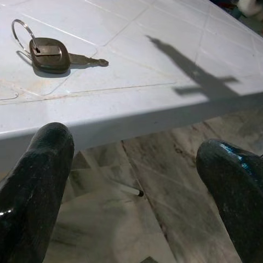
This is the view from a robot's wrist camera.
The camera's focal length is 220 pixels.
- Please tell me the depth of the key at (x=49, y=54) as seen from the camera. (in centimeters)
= 18.2
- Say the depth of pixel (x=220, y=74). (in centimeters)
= 31.3
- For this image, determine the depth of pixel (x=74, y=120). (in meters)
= 0.170
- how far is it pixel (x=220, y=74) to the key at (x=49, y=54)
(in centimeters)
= 23.3
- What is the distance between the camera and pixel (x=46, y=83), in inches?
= 7.1
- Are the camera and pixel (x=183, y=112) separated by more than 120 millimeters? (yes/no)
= yes
